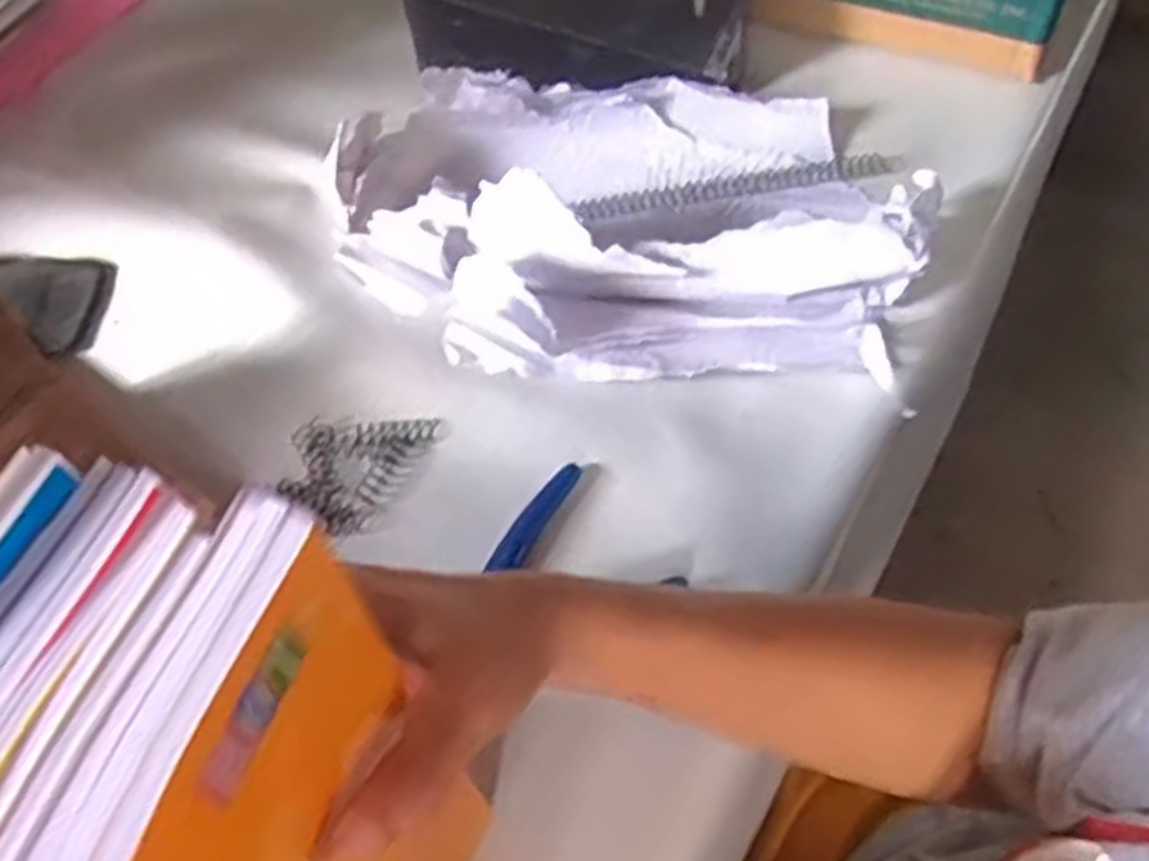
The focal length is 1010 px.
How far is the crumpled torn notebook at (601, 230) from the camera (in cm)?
55.7
